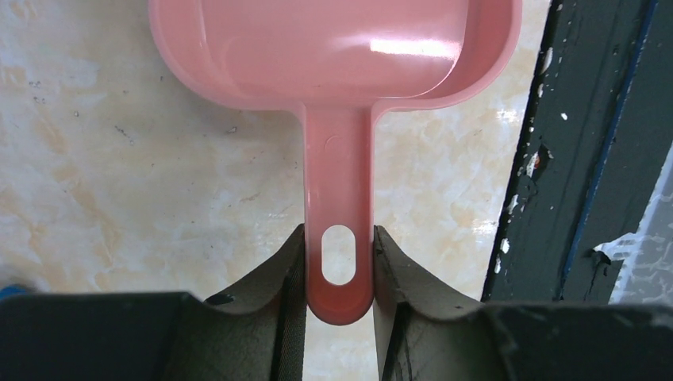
* **the pink dustpan near (x=333, y=79) camera depth (cm):** 14.8
* **measured depth of the spot at pixel (x=94, y=71) (cm):** 15.9
* **estimated depth of the spot at pixel (x=381, y=113) (cm):** 12.1
* **the spot at pixel (x=230, y=299) range from camera (cm):** 7.3
* **the spot at pixel (x=516, y=202) camera distance (cm):** 23.5
* **camera range to the spot at pixel (x=467, y=230) (cm):** 23.6
* **camera-to-spot at pixel (x=268, y=165) distance (cm):** 19.1
* **camera range to the spot at pixel (x=374, y=228) (cm):** 13.2
